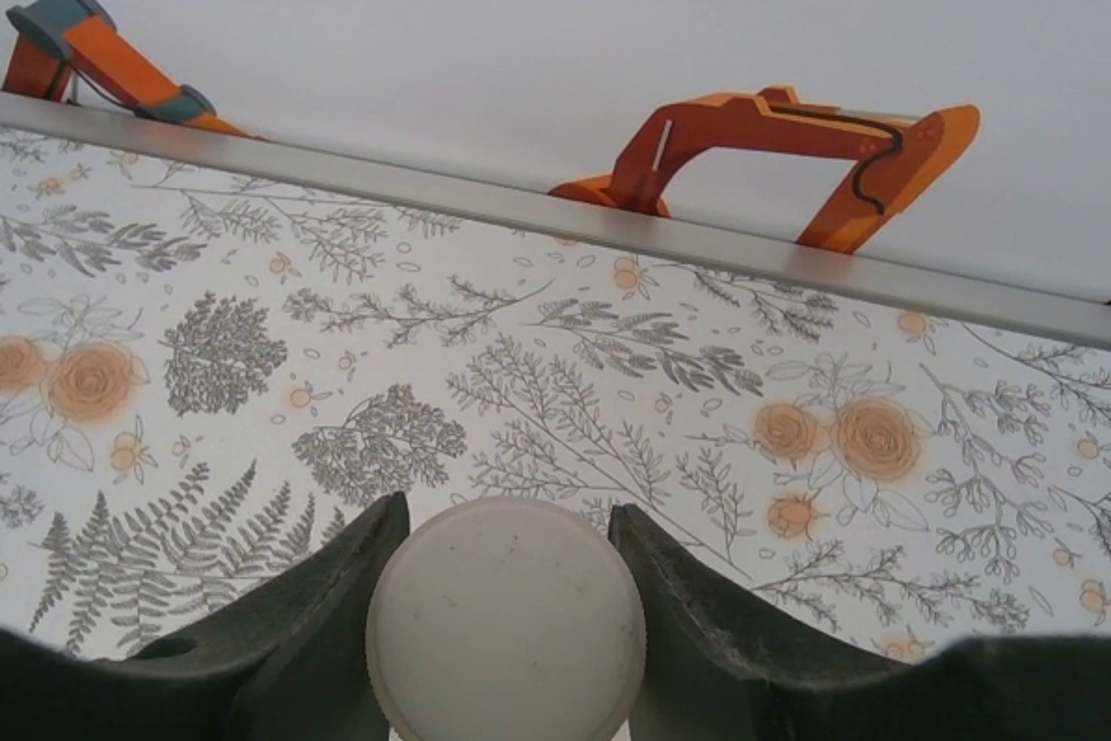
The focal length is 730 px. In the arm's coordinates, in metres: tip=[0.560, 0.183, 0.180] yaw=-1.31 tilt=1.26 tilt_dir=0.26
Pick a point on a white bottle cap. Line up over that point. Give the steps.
White bottle cap: pixel (505, 637)
Going straight down, the gripper lands at: (515, 624)
Error right in the image ≈ 0.000 m
Error up in the image ≈ -0.028 m
Image right, in the arm's axes = (cos(yaw), sin(yaw)) = (cos(-1.31), sin(-1.31)) = (0.258, -0.966)
Image up, in the arm's axes = (-sin(yaw), cos(yaw)) = (0.966, 0.258)
Move = error right × image right + error up × image up = 0.000 × (0.258, -0.966) + (-0.028) × (0.966, 0.258) = (-0.027, -0.007) m
Target = tip + move = (0.560, 0.183) + (-0.027, -0.007) = (0.533, 0.176) m
Distance to move = √((-0.027)² + (-0.007)²) = 0.028 m
Already lined up (within 0.02 m)? 0.028 ≥ 0.02, so no
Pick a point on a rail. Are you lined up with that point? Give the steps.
Rail: pixel (477, 198)
Going straight down, the gripper lands at: (515, 624)
Error right in the image ≈ -0.022 m
Error up in the image ≈ 0.218 m
Image right, in the arm's axes = (cos(yaw), sin(yaw)) = (cos(-1.31), sin(-1.31)) = (0.258, -0.966)
Image up, in the arm's axes = (-sin(yaw), cos(yaw)) = (0.966, 0.258)
Move = error right × image right + error up × image up = -0.022 × (0.258, -0.966) + 0.218 × (0.966, 0.258) = (0.205, 0.077) m
Target = tip + move = (0.560, 0.183) + (0.205, 0.077) = (0.765, 0.260) m
Distance to move = √(0.205² + 0.077²) = 0.219 m
Lined up (within 0.02 m)? 0.219 ≥ 0.02, so no
